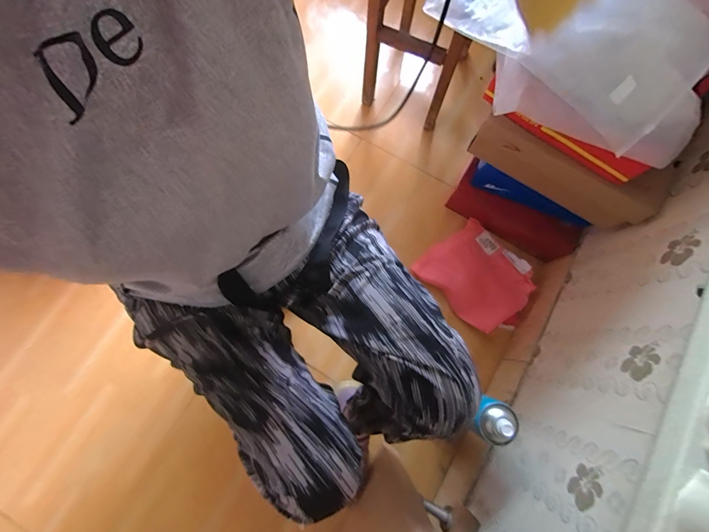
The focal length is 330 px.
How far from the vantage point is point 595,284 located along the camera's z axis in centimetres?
63.6

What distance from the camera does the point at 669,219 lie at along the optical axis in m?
0.55

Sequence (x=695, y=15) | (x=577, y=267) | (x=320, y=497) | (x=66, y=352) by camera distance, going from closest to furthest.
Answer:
(x=320, y=497) → (x=695, y=15) → (x=577, y=267) → (x=66, y=352)

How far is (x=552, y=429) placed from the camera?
0.54 metres

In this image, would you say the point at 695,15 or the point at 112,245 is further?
the point at 695,15

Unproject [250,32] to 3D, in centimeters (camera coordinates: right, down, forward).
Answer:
(-5.9, -13.3, 18.8)

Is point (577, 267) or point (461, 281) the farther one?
point (461, 281)

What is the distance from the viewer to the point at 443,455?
0.77 m

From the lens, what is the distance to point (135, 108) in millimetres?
179

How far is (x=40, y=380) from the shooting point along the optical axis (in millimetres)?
833

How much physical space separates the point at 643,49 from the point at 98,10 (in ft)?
1.96

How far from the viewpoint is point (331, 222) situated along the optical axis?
0.46 metres

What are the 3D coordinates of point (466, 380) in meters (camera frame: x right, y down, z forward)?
(0.123, 0.126, 0.363)

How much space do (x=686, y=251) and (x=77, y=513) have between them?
1.29 m

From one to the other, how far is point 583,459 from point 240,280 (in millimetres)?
511

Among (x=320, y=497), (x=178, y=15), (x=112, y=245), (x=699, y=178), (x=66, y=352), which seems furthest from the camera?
(x=66, y=352)

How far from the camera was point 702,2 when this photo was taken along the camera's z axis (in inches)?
16.96

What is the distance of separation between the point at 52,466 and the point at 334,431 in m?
0.85

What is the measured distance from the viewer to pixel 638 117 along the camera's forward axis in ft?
1.47

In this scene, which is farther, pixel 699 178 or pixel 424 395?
pixel 699 178

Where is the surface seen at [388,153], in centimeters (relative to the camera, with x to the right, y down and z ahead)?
(9.8, -32.5, 95.2)

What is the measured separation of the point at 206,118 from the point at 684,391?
0.46 m
